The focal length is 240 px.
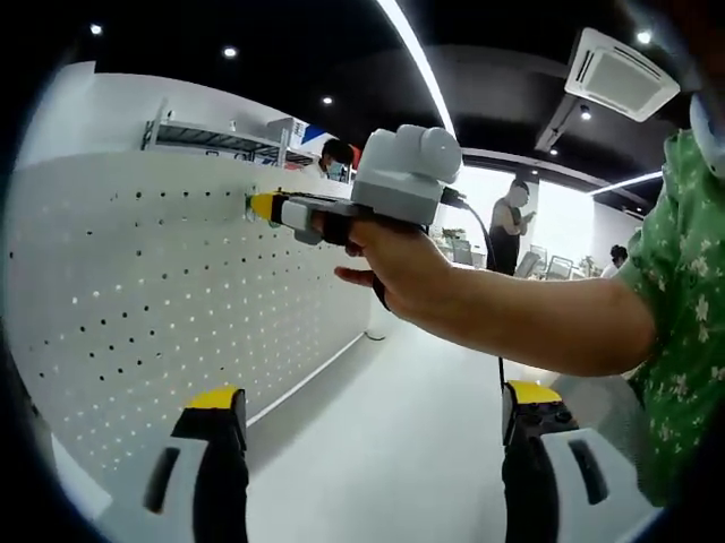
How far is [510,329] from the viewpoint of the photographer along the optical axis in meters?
0.14

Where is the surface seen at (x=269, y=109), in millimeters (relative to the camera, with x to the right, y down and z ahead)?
(-1403, -2332, 2489)

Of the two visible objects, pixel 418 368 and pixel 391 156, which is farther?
pixel 418 368

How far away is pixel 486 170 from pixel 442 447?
6.30 m

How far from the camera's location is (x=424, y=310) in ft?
0.55

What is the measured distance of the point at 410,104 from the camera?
10.070 ft

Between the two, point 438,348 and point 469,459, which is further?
point 438,348

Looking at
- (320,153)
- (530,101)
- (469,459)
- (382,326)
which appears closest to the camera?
(469,459)

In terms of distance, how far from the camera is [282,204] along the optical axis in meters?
0.20

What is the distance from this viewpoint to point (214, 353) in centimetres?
23.2

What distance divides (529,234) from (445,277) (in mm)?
6060

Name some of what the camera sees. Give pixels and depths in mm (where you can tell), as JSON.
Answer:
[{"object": "white tabletop", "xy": [397, 451], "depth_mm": 286}, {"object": "white pegboard mounting plate", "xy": [148, 307]}]

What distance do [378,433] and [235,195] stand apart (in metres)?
0.39

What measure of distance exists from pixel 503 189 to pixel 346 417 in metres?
6.15

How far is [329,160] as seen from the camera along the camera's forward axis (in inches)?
64.99

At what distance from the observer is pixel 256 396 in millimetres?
306

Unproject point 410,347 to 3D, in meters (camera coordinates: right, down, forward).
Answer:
(0.105, 0.183, 0.601)

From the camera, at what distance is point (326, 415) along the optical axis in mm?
349
